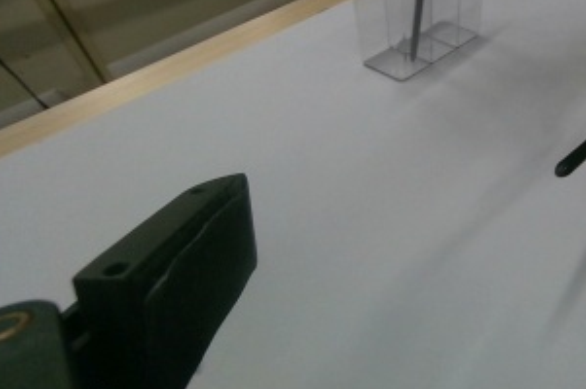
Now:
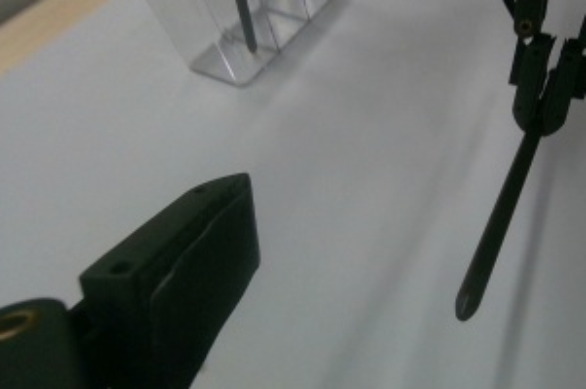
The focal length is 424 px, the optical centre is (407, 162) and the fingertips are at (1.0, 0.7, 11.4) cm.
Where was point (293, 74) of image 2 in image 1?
[439, 80]
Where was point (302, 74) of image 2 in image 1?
[446, 81]
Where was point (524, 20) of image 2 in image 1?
out of view
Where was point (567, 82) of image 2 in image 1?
out of view
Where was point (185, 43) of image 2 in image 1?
[368, 44]
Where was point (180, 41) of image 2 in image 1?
[365, 42]
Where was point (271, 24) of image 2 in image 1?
[430, 44]
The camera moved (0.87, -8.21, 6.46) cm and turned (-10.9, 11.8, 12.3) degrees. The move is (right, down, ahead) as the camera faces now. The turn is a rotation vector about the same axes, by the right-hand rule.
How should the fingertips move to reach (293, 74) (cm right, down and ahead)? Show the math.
Match in image 1: (439, 80)
Lens distortion: small
With the camera's turn undone = (439, 80) rotated by (10.9, -11.8, -12.3) degrees = (322, -5)
Shift in y = -5 - 74 = -79 px
Pixels from centre = -5 - 162 = -167 px
Depth = (focal length * move down - pixels from centre * move ahead) / shift = (424 * (-8.21) - (-167) * 6.46) / (-79) = (-3481.04 - (-1078.82)) / (-79) = -2402.22 / (-79) = 30.4 cm
Right of the camera = (x - centre x) * depth / focal length = (293 - 407) * 30.4 / 424 = -8.2 cm
Down from the camera = (y - centre y) * depth / focal length = (74 - 162) * 30.4 / 424 = -6.3 cm
Offset = (right, down, depth) - fingertips = (-8.2, -6.3, 30.4) - (1.0, 0.7, 11.4) = (-9.2, -7.0, 19.0) cm
Between the fingers? no
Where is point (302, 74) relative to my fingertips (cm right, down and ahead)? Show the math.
Match in image 1: (446, 81)
Lens distortion: small
With the camera's turn undone = (446, 81) rotated by (10.9, -11.8, -12.3) degrees = (330, -5)
Shift in y = -5 - 74 = -79 px
Pixels from centre = -5 - 162 = -167 px
Depth = (focal length * move down - pixels from centre * move ahead) / shift = (424 * (-8.21) - (-167) * 6.46) / (-79) = (-3481.04 - (-1078.82)) / (-79) = -2402.22 / (-79) = 30.4 cm
Right of the camera = (x - centre x) * depth / focal length = (302 - 407) * 30.4 / 424 = -7.5 cm
Down from the camera = (y - centre y) * depth / focal length = (74 - 162) * 30.4 / 424 = -6.3 cm
Offset = (right, down, depth) - fingertips = (-7.5, -6.3, 30.4) - (1.0, 0.7, 11.4) = (-8.5, -7.0, 19.0) cm
Between the fingers? no
